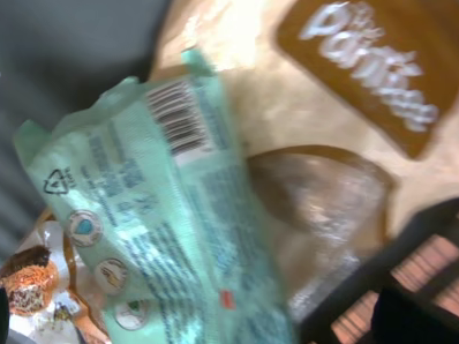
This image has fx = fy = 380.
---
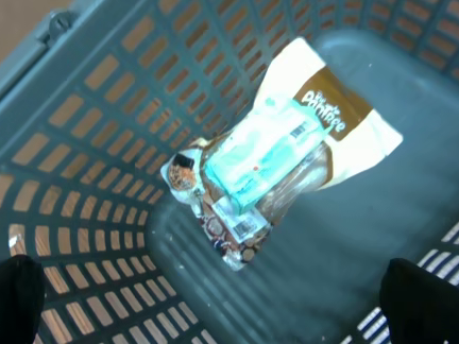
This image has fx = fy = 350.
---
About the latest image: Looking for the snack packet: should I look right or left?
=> Right.
